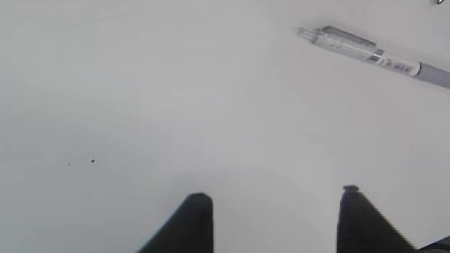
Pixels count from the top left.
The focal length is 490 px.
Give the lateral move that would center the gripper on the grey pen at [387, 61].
Right 3.2 inches.
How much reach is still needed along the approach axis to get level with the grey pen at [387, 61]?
9.2 inches.
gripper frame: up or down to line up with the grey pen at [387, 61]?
Down.
